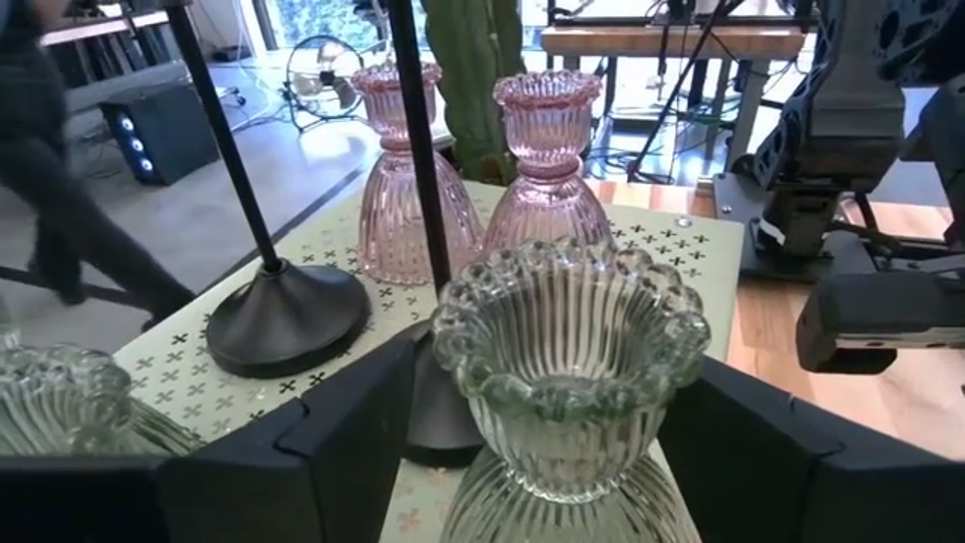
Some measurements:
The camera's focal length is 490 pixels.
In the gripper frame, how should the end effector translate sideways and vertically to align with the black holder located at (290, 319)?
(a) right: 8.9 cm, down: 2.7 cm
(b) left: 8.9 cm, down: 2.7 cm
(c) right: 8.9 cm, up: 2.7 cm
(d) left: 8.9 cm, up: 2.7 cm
b
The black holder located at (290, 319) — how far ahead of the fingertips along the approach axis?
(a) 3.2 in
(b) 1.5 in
a
